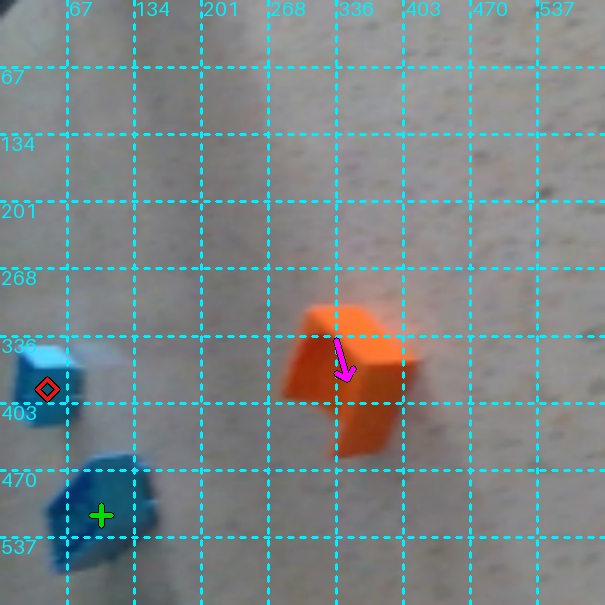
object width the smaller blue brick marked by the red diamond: 0.03 m
